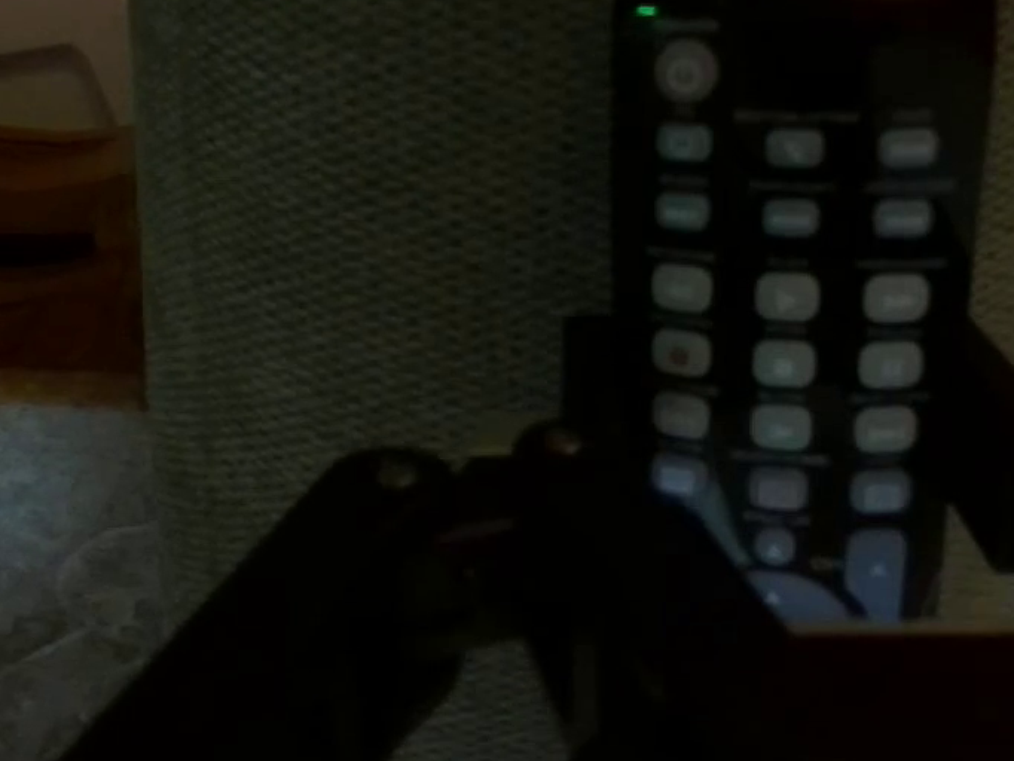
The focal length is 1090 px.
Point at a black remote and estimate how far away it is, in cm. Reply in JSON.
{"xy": [794, 254], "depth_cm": 14.5}
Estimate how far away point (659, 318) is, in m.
0.152
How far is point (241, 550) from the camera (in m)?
0.230
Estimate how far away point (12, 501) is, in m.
0.340
